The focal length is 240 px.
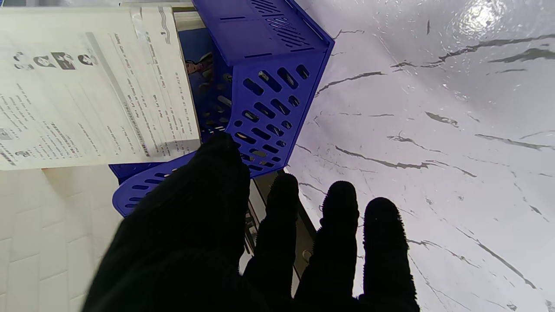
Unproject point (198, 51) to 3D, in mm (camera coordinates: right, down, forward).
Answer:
(-91, -148, 310)

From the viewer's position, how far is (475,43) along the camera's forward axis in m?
0.15

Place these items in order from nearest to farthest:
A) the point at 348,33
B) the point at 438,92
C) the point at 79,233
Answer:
the point at 438,92 → the point at 348,33 → the point at 79,233

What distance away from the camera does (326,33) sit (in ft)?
0.90

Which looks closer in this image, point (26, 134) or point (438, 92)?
point (438, 92)

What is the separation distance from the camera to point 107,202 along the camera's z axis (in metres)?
0.57

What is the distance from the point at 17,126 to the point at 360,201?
44.4cm

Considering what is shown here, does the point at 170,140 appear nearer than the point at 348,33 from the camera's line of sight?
No

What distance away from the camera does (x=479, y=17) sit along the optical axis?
0.15 meters

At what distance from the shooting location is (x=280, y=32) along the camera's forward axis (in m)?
0.28

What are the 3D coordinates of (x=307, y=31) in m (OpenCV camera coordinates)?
(0.047, -0.159, 0.284)

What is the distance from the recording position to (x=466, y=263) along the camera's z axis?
20.0 cm

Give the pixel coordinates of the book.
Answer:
[86,86]

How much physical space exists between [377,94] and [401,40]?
0.05 metres

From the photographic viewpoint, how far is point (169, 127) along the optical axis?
0.32 m

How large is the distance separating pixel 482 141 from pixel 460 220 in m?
0.07

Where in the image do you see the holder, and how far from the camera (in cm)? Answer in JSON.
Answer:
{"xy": [268, 108], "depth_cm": 32.5}

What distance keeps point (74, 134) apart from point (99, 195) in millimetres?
336

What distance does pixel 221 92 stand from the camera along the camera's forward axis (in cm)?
36.8
